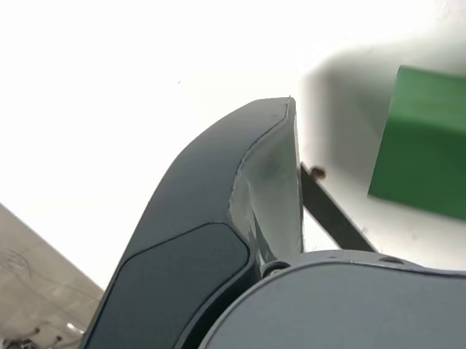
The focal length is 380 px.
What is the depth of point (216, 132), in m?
0.100
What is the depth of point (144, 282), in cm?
6.6
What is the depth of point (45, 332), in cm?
221.1
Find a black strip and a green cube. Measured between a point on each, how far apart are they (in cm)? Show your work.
Black strip: pixel (320, 206), depth ≈ 21.5 cm
Green cube: pixel (446, 146), depth ≈ 12.5 cm
Difference in the image plane ≈ 5.0 cm
Depth difference = 21.5 − 12.5 = 9.0 cm
Distance = √(difference in the image plane² + depth difference²) = √(5.0² + 9.0²) = 10.3 cm
